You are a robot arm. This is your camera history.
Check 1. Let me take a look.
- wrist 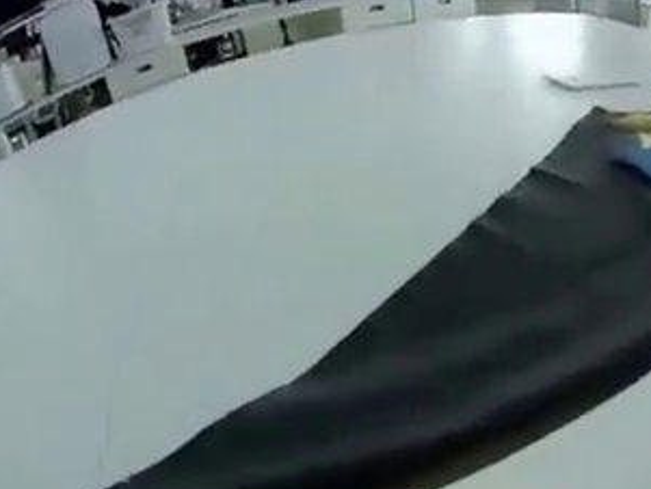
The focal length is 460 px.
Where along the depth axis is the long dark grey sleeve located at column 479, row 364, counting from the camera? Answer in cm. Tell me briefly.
15.5cm, roughly.

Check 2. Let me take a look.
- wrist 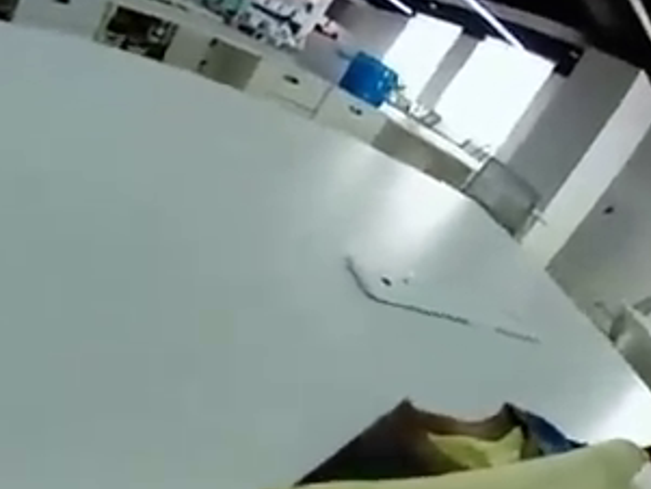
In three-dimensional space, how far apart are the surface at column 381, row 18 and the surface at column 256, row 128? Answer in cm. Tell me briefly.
It comes to 763.4cm.

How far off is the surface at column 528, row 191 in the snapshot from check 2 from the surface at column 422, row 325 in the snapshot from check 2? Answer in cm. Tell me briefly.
My estimate is 281.6cm.

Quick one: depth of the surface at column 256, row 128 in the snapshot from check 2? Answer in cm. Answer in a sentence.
The surface at column 256, row 128 in the snapshot from check 2 sits about 59.8cm away.

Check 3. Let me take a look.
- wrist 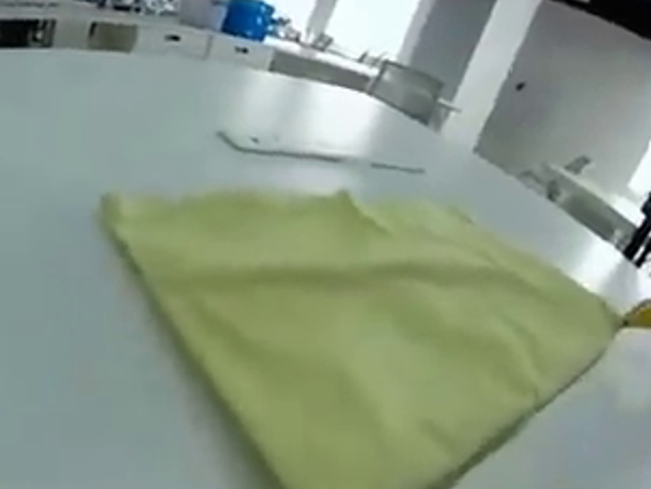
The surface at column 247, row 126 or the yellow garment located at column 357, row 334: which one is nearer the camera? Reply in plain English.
The yellow garment located at column 357, row 334, by the look of it.

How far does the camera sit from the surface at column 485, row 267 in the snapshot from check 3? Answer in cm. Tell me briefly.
Around 33.5cm.

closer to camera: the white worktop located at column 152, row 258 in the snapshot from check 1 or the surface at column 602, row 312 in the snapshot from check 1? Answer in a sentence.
The surface at column 602, row 312 in the snapshot from check 1 is closer to the camera.

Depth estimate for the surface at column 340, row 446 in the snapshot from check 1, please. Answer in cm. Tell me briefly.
13.5cm.

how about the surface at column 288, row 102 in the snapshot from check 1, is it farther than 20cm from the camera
yes

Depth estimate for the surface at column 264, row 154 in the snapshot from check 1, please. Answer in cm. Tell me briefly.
Estimated at 36.7cm.

